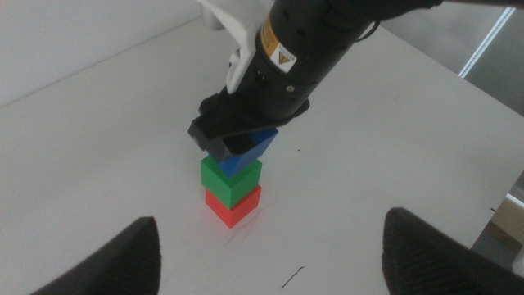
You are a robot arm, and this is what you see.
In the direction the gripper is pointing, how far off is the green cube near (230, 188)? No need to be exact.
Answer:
0.26 m
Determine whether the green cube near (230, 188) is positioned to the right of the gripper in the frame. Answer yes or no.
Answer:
No
